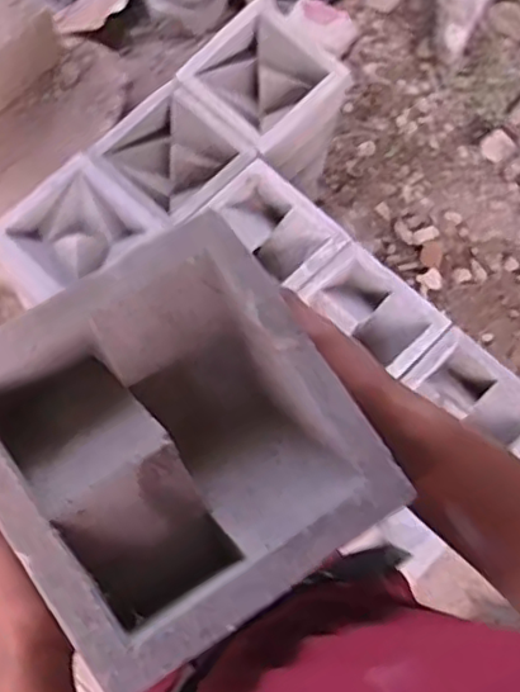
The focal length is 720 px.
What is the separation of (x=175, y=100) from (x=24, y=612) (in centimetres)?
102.2

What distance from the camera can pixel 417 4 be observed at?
1.840 m

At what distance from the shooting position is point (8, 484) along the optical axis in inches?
13.78

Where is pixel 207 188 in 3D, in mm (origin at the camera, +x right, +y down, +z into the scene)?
(-88, -233, 1156)

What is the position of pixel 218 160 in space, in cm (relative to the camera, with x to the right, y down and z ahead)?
(-7.5, -29.0, 122.7)

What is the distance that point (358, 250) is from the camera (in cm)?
114.8

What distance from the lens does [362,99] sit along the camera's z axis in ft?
5.863

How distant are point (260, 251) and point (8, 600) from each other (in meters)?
0.885

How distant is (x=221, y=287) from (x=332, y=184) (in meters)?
1.379

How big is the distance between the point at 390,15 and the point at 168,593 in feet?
5.716

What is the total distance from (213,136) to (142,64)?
2.233ft

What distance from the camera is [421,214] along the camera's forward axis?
174.3 cm

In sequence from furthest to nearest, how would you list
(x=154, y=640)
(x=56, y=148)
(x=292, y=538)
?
(x=56, y=148)
(x=292, y=538)
(x=154, y=640)

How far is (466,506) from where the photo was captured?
41.8 cm

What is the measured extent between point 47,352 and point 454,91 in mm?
1627

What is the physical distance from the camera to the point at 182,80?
1.230m

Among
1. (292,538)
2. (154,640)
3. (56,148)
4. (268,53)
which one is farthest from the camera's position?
(56,148)

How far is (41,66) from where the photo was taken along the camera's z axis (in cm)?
159.5

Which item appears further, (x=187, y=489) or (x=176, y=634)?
(x=187, y=489)

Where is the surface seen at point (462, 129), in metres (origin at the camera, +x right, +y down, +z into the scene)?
(0.436, -0.464, 1.787)

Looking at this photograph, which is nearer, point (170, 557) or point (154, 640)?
point (154, 640)

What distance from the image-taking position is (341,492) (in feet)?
1.296
